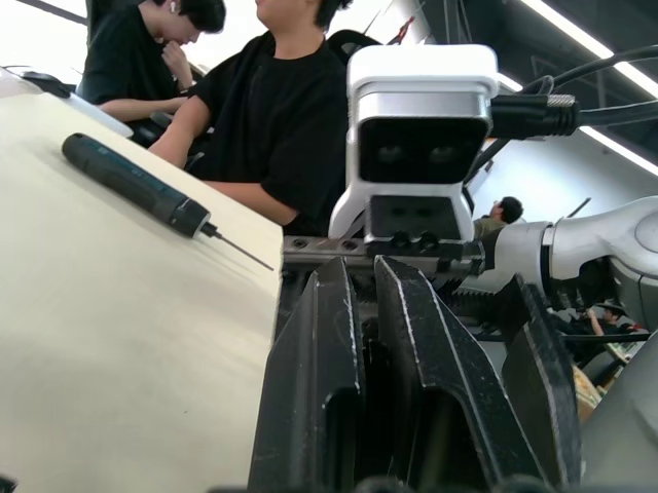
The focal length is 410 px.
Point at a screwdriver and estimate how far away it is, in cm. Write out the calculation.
Location: (104, 164)
Edges: (65, 141), (273, 270)
Apparent span = sqrt((273 - 65)^2 + (270 - 141)^2) = 245 px
True span ≈ 27.6 cm
Distance = focal length * true span / apparent span = 410 * 27.6 / 245 = 46.2 cm
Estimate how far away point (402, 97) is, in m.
0.13
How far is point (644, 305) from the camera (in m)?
0.23
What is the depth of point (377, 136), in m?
0.13
